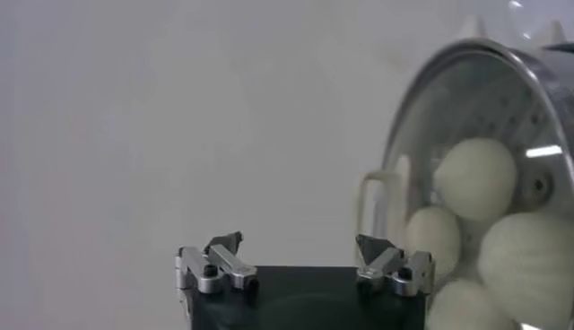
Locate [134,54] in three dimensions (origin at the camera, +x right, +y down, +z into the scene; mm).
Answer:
(-325, -237, 620)

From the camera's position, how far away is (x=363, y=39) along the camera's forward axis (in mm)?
621

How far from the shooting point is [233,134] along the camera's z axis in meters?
0.617

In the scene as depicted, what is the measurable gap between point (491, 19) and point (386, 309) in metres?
0.695

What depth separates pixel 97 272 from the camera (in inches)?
23.52

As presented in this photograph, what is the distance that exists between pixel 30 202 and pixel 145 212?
0.238 metres

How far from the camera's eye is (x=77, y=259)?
23.61 inches

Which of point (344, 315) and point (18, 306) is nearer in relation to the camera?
point (344, 315)

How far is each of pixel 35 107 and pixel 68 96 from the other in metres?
0.073

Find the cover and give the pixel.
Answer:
(467, 99)

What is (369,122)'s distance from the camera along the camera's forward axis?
0.601m

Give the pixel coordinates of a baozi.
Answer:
[475,177]

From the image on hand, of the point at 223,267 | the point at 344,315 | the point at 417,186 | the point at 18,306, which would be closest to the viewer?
the point at 344,315

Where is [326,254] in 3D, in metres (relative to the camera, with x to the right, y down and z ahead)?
(0.075, 0.172, 0.578)

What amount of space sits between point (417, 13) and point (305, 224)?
1.668 ft

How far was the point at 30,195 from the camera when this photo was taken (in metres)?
0.604

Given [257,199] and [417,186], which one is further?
[257,199]

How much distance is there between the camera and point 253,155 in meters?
0.611

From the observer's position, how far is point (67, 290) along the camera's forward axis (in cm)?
59.4
